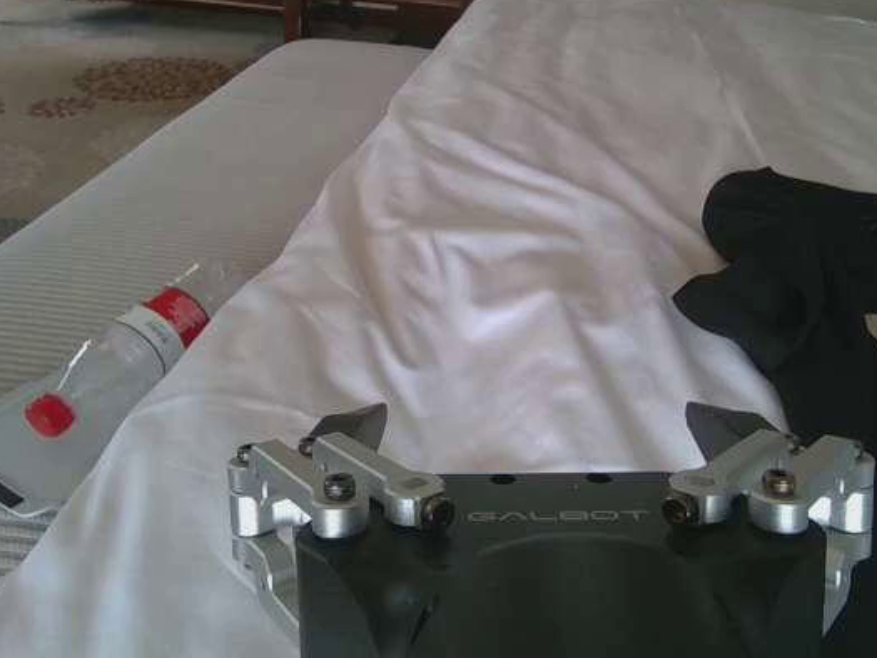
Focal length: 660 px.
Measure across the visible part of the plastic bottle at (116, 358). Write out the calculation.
Actual size ≈ 19.7 cm
Edge pixels: (48, 437), (199, 264)
Size in pixels = √((199 − 48)² + (437 − 264)²) = 230 px
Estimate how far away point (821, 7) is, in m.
3.320
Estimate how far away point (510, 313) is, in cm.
43.2
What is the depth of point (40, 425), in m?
0.492
